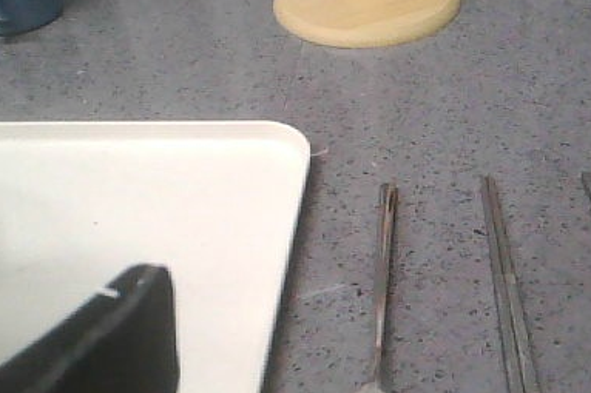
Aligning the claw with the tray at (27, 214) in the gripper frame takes 0.20 meters left and 0.13 meters down.
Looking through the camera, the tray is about 0.42 meters away.
